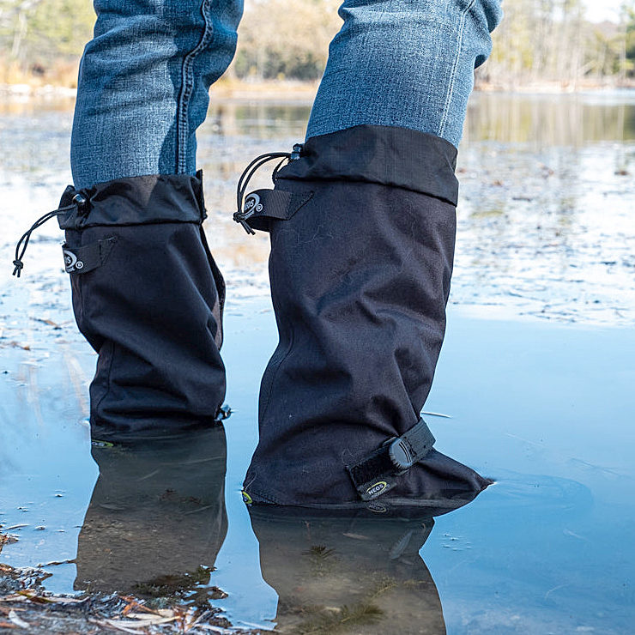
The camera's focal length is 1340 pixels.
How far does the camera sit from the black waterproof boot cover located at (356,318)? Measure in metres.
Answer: 1.21
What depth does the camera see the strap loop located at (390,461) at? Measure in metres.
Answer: 1.21
